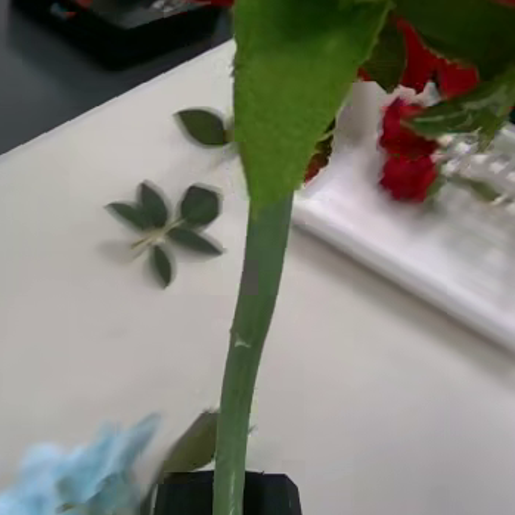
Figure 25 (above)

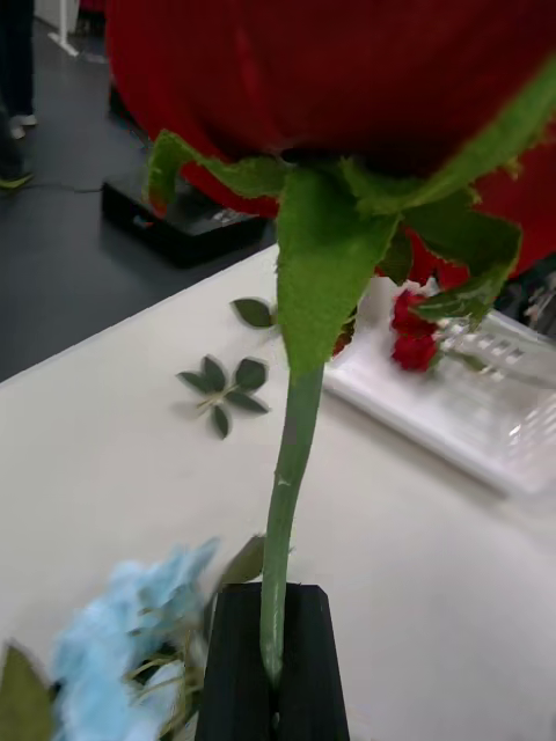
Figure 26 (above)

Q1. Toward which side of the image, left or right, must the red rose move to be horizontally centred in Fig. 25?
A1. left

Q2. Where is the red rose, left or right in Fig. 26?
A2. right

